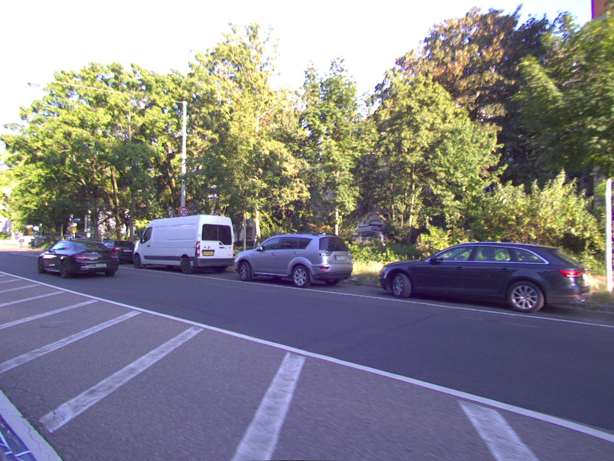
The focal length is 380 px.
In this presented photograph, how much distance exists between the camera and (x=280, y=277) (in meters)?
12.3

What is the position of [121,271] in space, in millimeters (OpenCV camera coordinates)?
(-6599, 1407, 13460)

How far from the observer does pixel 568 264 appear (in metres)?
7.78

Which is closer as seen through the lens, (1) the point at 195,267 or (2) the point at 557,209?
(2) the point at 557,209

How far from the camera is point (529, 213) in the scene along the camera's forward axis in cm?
1333

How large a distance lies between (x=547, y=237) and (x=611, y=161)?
5928mm

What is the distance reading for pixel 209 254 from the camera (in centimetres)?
1587

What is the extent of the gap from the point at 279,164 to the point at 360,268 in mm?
7668

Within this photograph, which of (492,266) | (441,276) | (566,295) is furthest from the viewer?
(441,276)

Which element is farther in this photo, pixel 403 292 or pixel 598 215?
pixel 598 215

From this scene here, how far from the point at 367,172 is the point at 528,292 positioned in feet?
44.2

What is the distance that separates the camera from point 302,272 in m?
11.6

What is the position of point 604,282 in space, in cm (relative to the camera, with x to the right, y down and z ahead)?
(708, 122, 935)

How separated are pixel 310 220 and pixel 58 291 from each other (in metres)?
15.2

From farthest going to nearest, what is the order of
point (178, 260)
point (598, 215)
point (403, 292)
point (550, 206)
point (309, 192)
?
point (309, 192) > point (178, 260) > point (598, 215) > point (550, 206) > point (403, 292)

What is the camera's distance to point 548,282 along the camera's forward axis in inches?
308

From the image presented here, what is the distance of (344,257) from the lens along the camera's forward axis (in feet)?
39.5

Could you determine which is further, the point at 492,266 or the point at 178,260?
the point at 178,260

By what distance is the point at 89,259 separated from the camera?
1293 centimetres

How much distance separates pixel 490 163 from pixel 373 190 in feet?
22.5

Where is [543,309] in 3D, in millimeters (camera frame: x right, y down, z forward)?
(4812, 1565, 7961)

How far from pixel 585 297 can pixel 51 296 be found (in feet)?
40.6

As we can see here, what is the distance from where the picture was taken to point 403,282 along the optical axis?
9.75m
